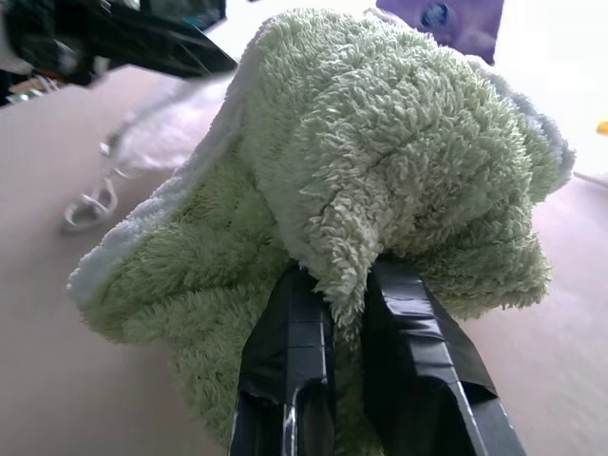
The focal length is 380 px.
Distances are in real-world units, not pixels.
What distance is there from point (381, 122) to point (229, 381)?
2.48 inches

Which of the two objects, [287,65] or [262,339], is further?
[287,65]

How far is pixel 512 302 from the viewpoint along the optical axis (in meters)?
0.09

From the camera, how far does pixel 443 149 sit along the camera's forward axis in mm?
76

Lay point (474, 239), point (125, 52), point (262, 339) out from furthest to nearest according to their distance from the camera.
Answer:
point (125, 52), point (474, 239), point (262, 339)

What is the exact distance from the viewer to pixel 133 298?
0.309 feet

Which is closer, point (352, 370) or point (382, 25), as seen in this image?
point (352, 370)

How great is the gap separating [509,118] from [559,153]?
2.7cm

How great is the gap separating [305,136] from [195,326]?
0.05 metres

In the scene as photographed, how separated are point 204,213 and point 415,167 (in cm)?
5.8

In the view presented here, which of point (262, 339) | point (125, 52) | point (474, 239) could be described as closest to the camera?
point (262, 339)

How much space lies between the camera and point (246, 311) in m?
0.09

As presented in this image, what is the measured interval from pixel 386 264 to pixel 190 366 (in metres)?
0.05

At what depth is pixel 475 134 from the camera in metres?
0.08

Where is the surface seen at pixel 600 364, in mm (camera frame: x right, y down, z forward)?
(119, 53, 144)

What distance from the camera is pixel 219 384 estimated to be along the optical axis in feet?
0.27

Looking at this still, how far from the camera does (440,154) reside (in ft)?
0.25

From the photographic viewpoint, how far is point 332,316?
0.212 feet

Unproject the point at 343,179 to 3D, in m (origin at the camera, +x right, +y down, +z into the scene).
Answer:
(0.009, -0.009, 0.070)

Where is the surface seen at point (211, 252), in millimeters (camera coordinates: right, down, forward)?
(-22, 6, 99)

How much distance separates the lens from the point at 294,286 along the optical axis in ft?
0.21

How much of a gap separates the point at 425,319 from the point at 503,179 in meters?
0.04

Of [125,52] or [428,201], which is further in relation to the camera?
[125,52]
